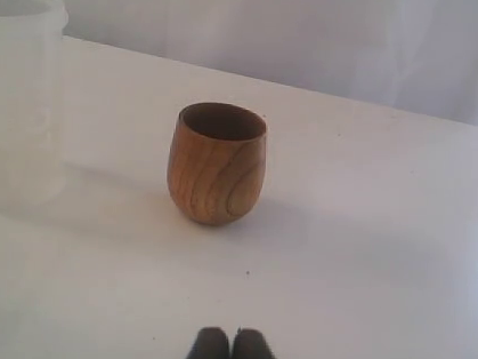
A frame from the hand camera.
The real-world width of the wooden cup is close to 0.07 m.
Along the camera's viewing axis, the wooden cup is 0.40 m out.
